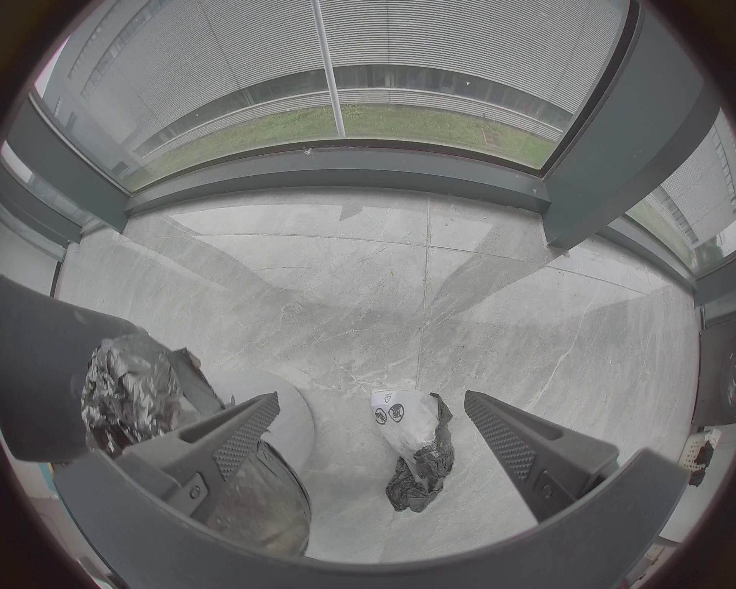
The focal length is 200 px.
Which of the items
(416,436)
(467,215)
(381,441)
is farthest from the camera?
(467,215)

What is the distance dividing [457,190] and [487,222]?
0.085m

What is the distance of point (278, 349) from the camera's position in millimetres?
309

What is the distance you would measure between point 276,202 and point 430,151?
0.335 meters

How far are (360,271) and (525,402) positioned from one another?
364 millimetres

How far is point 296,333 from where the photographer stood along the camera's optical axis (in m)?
0.313

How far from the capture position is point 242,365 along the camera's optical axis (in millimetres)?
305

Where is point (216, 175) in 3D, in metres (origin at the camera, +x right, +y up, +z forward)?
(-0.378, 0.297, 0.370)

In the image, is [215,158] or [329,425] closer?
[329,425]

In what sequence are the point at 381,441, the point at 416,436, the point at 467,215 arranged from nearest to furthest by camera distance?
the point at 416,436, the point at 381,441, the point at 467,215

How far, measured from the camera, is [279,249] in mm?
352

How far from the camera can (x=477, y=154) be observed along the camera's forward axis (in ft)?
1.039

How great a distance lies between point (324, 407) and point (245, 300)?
233mm

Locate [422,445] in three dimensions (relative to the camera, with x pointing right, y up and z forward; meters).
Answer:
(0.063, -0.174, 0.194)

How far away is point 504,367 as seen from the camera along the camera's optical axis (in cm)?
27.6

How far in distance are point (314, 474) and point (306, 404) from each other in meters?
0.128

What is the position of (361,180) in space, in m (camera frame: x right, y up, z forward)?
(-0.014, 0.225, 0.354)

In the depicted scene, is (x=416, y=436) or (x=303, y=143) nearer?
(x=416, y=436)

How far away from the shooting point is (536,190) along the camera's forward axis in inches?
11.82

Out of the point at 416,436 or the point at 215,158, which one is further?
the point at 215,158

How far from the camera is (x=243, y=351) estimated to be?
0.311 metres

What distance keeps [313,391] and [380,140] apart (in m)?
0.473

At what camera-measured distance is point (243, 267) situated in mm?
348
